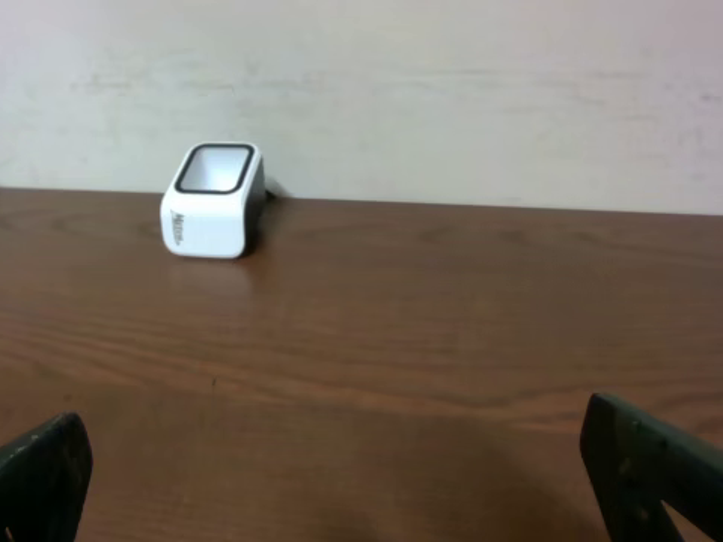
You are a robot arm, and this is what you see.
Which way should the end effector shift to line up with the scanner near (211, 202), left or right?
=> Left
Forward distance along the approach axis, fingertips to the scanner near (211, 202)? A rough figure will do.
=> 39 cm
